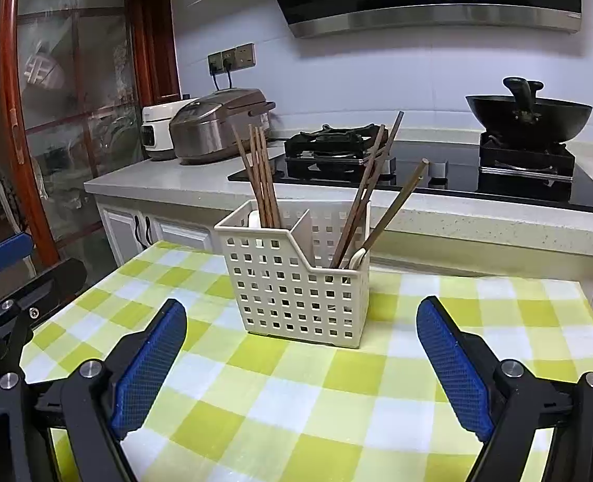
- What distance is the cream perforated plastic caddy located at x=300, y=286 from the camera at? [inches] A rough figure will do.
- 13 in
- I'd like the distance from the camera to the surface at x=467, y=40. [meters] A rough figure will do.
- 0.71 m
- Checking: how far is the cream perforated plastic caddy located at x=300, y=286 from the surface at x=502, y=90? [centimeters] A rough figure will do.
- 86 cm
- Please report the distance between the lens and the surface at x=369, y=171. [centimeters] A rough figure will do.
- 33 cm
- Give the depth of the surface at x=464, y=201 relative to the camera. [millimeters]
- 442 mm
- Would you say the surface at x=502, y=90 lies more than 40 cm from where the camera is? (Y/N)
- Y
